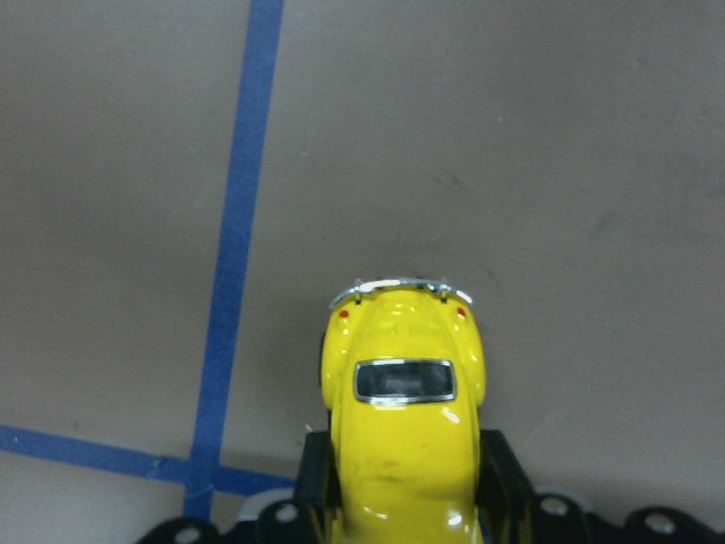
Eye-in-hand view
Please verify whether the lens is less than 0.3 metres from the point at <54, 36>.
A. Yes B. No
A
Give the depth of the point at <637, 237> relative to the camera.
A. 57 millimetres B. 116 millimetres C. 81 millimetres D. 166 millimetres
D
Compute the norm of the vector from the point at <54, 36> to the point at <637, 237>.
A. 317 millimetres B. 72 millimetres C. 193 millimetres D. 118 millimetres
C
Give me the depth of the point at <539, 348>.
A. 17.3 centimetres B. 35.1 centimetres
A
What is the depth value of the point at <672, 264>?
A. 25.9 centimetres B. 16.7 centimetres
B
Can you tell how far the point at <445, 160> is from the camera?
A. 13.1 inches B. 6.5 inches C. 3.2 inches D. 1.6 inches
B
